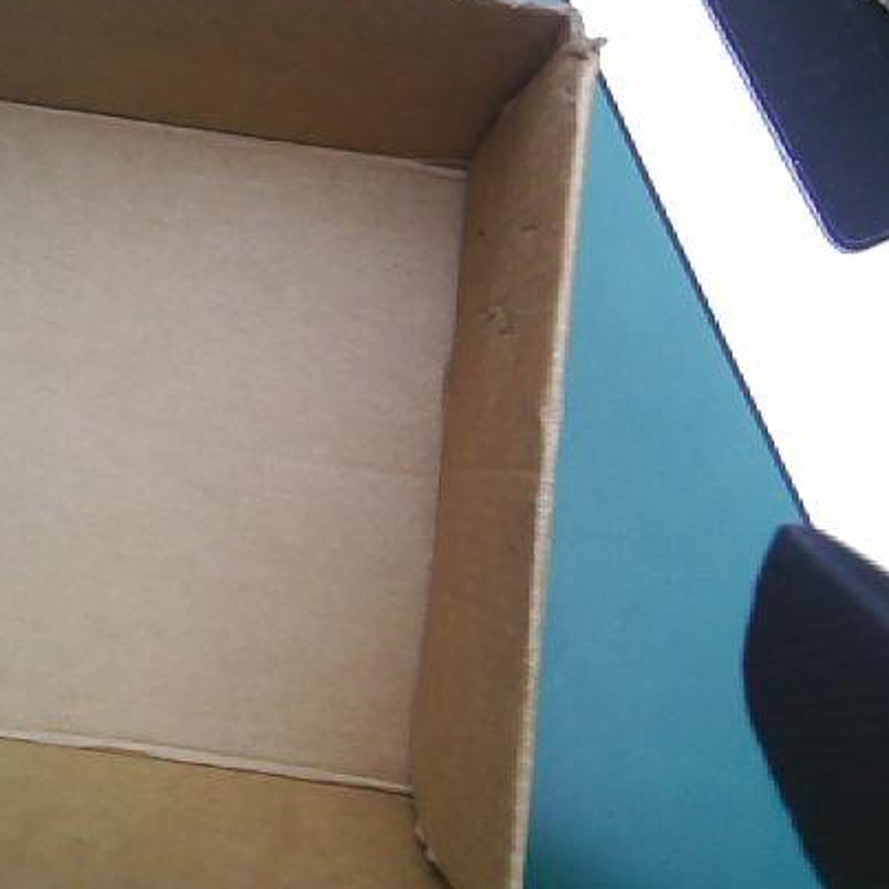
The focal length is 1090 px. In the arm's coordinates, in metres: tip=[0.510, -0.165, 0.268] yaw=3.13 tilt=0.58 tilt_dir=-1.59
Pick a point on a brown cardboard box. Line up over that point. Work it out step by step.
Brown cardboard box: pixel (146, 261)
Spot straight below the gripper: (335, 563)
Gap right in the picture ≈ -0.062 m
Gap up in the picture ≈ 0.092 m
Picture right, in the arm's axes = (cos(yaw), sin(yaw)) = (cos(3.13), sin(3.13)) = (-1.000, 0.012)
Picture up, in the arm's axes = (-sin(yaw), cos(yaw)) = (-0.012, -1.000)
Move = gap right × picture right + gap up × picture up = -0.062 × (-1.000, 0.012) + 0.092 × (-0.012, -1.000) = (0.061, -0.093) m
Target = tip + move = (0.510, -0.165) + (0.061, -0.093) = (0.571, -0.258) m
Distance to move = √(0.061² + (-0.093)²) = 0.111 m
Lined up to begin with (within 0.02 m)? 0.111 ≥ 0.02, so no
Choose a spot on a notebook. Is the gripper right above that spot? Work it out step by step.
Notebook: pixel (885, 133)
Spot straight below the gripper: (335, 563)
Gap right in the picture ≈ 0.182 m
Gap up in the picture ≈ 0.146 m
Picture right, in the arm's axes = (cos(yaw), sin(yaw)) = (cos(3.13), sin(3.13)) = (-1.000, 0.012)
Picture up, in the arm's axes = (-sin(yaw), cos(yaw)) = (-0.012, -1.000)
Move = gap right × picture right + gap up × picture up = 0.182 × (-1.000, 0.012) + 0.146 × (-0.012, -1.000) = (-0.184, -0.144) m
Target = tip + move = (0.510, -0.165) + (-0.184, -0.144) = (0.326, -0.309) m
Distance to move = √((-0.184)² + (-0.144)²) = 0.234 m
Lined up (within 0.02 m)? 0.234 ≥ 0.02, so no
